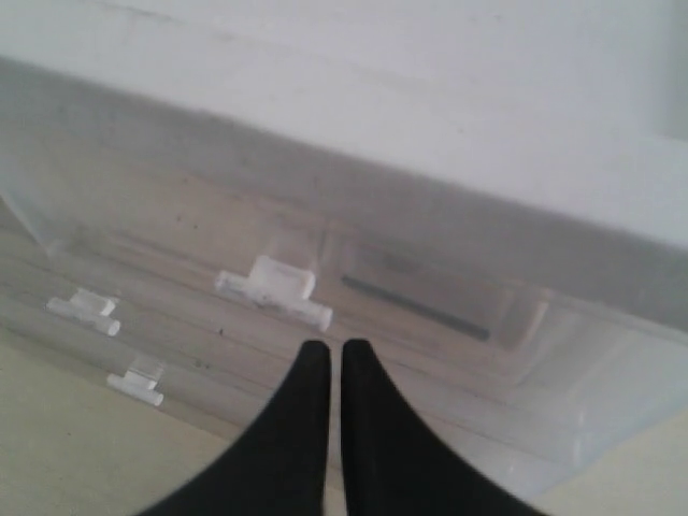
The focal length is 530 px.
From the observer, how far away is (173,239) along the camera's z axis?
150 millimetres

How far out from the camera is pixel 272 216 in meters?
0.12

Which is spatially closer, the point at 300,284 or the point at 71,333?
the point at 300,284

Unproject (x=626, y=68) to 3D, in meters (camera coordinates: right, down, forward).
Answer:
(0.048, -0.028, 0.091)

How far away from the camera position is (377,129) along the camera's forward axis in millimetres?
80

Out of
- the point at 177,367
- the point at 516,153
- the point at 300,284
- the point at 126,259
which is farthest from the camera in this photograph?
the point at 177,367

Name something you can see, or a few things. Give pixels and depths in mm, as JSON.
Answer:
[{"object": "small white tab handle", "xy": [274, 288], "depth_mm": 127}]

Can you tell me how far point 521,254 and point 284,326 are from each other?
0.09m

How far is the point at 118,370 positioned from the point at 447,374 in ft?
0.62

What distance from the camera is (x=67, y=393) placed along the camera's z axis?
29.7cm

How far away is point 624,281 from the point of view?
0.08 meters

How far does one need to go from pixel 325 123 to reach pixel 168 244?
90 millimetres

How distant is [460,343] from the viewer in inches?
5.40

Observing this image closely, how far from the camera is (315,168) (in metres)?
0.08

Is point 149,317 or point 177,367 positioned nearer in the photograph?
point 149,317

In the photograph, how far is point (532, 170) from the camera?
75 millimetres

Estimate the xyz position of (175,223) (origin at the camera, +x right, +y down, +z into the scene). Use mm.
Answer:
(-44, -3, 140)

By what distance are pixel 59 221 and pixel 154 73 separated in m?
0.10
